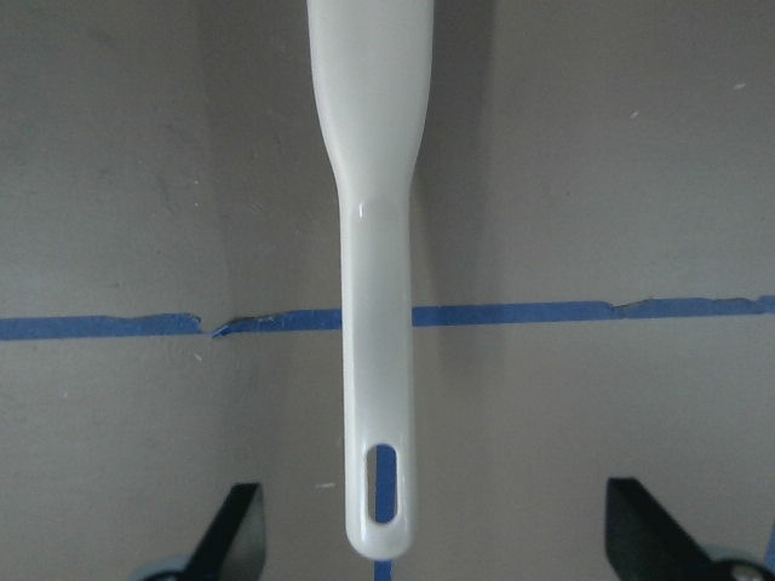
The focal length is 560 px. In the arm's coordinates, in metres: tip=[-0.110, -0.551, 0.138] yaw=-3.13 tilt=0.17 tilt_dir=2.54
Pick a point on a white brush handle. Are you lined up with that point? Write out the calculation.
White brush handle: at (369, 45)
Going straight down, the gripper lands at: (414, 449)
Offset right in the image ≈ -0.011 m
Offset up in the image ≈ 0.128 m
Image right, in the arm's axes = (cos(yaw), sin(yaw)) = (cos(-3.13), sin(-3.13)) = (-1.000, -0.012)
Image up, in the arm's axes = (-sin(yaw), cos(yaw)) = (0.012, -1.000)
Move = offset right · image right + offset up · image up = -0.011 · (-1.000, -0.012) + 0.128 · (0.012, -1.000) = (0.013, -0.128) m
Target = tip + move = (-0.110, -0.551) + (0.013, -0.128) = (-0.097, -0.679) m
Distance to move = √(0.013² + (-0.128)²) = 0.129 m
Lined up (within 0.02 m)? 0.129 ≥ 0.02, so no
